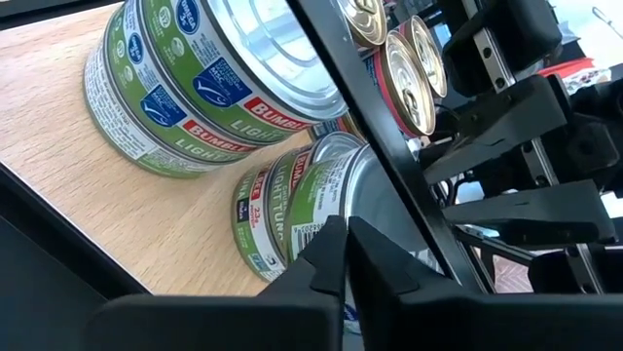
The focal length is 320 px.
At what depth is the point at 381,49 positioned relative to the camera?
227mm

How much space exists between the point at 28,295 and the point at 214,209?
0.09 metres

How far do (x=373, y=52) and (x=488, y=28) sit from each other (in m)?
0.07

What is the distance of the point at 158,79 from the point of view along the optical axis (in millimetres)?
109

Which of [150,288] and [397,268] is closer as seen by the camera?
[397,268]

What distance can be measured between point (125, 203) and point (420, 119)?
21.3 cm

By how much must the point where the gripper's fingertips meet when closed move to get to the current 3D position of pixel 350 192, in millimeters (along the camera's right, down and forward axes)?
(5, -14, 20)

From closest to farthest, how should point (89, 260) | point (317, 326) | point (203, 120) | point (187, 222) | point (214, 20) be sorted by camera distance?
point (317, 326) < point (214, 20) < point (203, 120) < point (89, 260) < point (187, 222)

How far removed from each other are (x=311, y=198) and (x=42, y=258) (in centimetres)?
13.5

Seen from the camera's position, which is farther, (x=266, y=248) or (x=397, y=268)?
(x=266, y=248)

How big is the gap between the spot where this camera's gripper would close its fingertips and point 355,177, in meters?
0.03

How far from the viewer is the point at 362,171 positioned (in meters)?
0.14

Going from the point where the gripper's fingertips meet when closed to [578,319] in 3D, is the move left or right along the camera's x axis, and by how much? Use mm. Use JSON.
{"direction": "right", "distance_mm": 19}

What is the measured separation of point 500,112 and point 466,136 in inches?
0.78

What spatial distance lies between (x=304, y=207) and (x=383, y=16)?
0.18 metres

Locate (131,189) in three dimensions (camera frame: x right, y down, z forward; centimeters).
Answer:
(-8.7, 0.5, 15.0)

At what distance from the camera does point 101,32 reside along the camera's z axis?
156mm

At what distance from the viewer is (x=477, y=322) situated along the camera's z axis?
0.03 meters

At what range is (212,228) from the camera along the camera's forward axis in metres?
0.18

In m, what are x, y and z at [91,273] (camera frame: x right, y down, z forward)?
(-0.112, 0.048, 0.158)

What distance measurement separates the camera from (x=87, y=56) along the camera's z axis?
149mm

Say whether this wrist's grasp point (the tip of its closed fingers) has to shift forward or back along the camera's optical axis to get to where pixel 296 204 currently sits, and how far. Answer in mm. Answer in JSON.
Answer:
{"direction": "forward", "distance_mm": 39}

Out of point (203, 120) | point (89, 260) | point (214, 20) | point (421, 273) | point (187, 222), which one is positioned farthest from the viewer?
point (187, 222)

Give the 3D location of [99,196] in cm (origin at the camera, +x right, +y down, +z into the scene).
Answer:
(-9.5, 0.8, 13.9)

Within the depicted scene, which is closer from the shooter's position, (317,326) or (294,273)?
(317,326)

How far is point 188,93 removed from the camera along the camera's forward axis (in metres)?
0.11

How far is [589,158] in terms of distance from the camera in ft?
0.52
